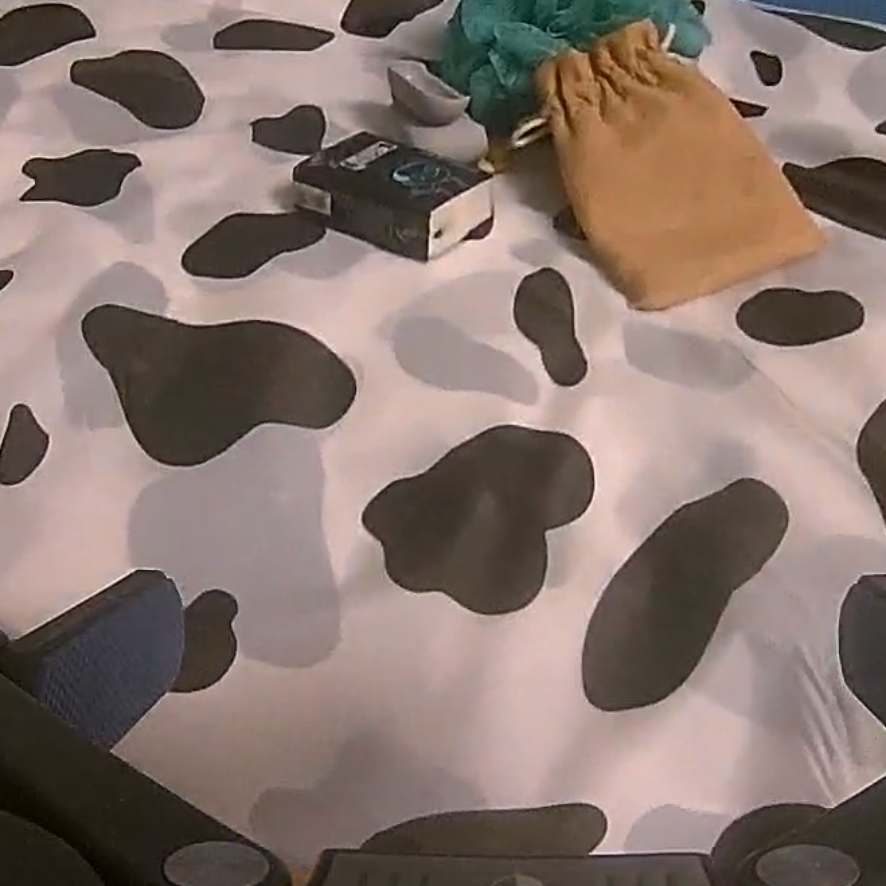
Which side of the image centre is crowded by the tan drawstring fabric pouch, right or left? Return JSON.
=> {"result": "right"}
Tapping the tan drawstring fabric pouch on its right edge sends it which way, away from the centre or toward the centre of the image? Return JSON.
=> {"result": "toward the centre"}
